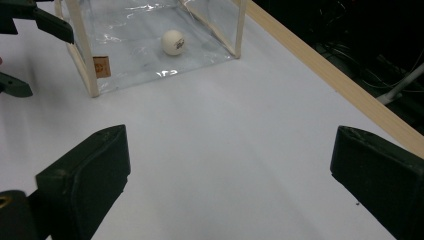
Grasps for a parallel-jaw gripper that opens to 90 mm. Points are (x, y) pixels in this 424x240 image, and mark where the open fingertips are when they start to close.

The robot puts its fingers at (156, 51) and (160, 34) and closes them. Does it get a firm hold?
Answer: No

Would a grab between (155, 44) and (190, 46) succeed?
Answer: Yes

